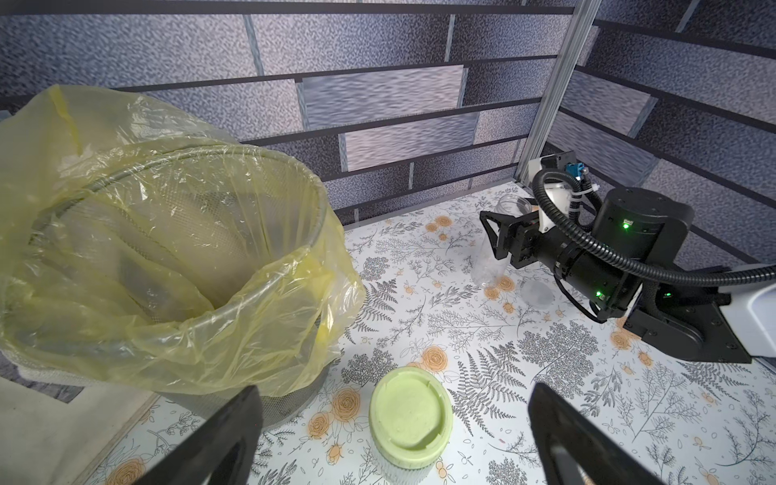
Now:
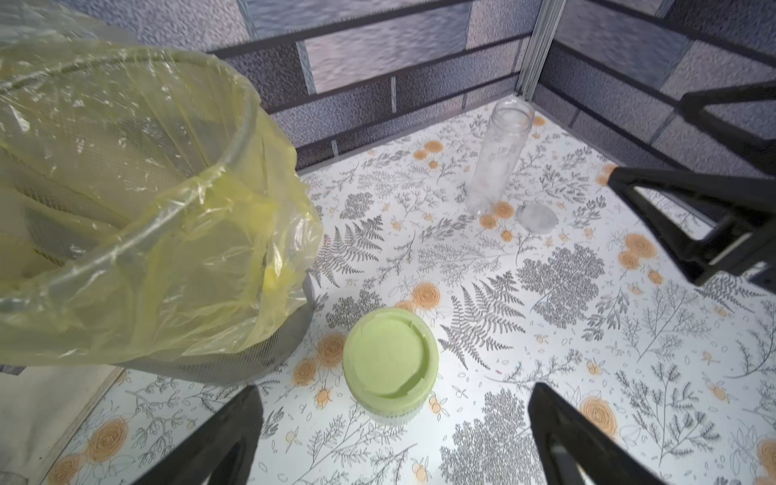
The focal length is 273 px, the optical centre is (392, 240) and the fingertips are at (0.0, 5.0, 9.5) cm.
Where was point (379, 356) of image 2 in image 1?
[401, 409]
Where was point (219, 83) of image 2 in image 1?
[294, 175]
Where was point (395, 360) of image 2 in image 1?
[415, 415]
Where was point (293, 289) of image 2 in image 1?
[332, 343]
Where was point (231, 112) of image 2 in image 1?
[299, 197]
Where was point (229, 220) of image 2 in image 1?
[307, 286]
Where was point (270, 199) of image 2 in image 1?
[328, 269]
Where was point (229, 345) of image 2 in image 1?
[274, 389]
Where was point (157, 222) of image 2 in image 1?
[266, 286]
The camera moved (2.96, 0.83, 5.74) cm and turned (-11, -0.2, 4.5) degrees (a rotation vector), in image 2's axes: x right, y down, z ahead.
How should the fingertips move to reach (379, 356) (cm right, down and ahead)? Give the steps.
In image 1: (401, 409)
Lens distortion: small
With the camera's turn undone = (401, 409) rotated by (11, 0.2, -4.5) degrees = (411, 342)
Disparity in x = 411 - 379 = 32 px
Pixels from centre = 411 - 392 = 19 px
Depth = (focal length * move right - pixels from centre * move ahead) / disparity = (273 * 2.96 - 19 * 5.74) / 32 = (808.08 - 109.06) / 32 = 699.02 / 32 = 21.8 cm
Right of the camera: about -1.0 cm
Down from the camera: about 8.6 cm
From the fingertips = (right, down, depth) - fingertips = (-1.0, 8.6, 21.8) - (0.0, 5.0, 9.5) = (-1.0, 3.6, 12.3) cm
Between the fingers? no
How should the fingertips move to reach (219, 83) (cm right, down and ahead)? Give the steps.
In image 1: (294, 175)
Lens distortion: small
With the camera's turn undone = (294, 175) rotated by (11, 0.2, -4.5) degrees = (282, 125)
Disparity in x = 282 - 219 = 63 px
Pixels from centre = 282 - 392 = -110 px
Depth = (focal length * move right - pixels from centre * move ahead) / disparity = (273 * 2.96 - (-110) * 5.74) / 63 = (808.08 - (-631.4)) / 63 = 1439.48 / 63 = 22.8 cm
Right of the camera: about -14.4 cm
Down from the camera: about -12.4 cm
From the fingertips = (right, down, depth) - fingertips = (-14.4, -12.4, 22.8) - (0.0, 5.0, 9.5) = (-14.4, -17.4, 13.3) cm
Between the fingers? no
